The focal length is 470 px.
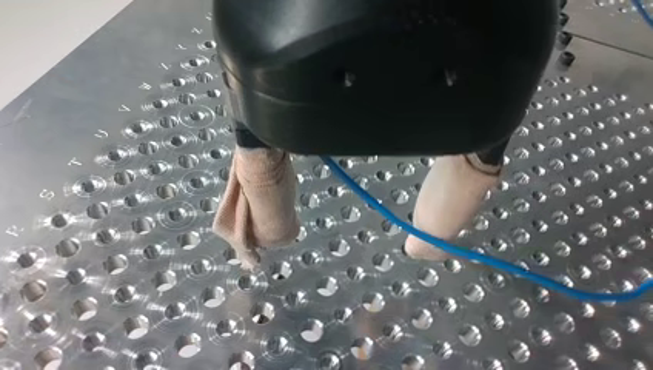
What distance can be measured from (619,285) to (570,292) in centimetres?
2.9

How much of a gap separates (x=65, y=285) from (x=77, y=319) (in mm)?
15

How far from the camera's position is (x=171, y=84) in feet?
0.831

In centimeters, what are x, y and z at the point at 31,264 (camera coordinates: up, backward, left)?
(-2.4, -17.7, 11.3)

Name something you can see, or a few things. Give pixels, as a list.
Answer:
- cable (476, 258)

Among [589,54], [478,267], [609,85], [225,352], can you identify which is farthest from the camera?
[589,54]

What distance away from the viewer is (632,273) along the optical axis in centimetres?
22.2

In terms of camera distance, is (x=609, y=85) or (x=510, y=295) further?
(x=609, y=85)

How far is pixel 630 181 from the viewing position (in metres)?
0.265

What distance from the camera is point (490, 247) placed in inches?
8.58

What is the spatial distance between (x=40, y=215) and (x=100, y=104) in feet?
0.231

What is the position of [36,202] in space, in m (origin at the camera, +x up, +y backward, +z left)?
(-0.001, -0.194, 0.122)

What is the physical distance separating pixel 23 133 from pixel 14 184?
3.1 centimetres

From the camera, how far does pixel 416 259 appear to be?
20.7cm

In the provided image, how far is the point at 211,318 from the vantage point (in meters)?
0.175

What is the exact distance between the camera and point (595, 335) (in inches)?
7.76

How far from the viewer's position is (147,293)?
177 millimetres

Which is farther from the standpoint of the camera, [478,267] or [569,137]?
[569,137]
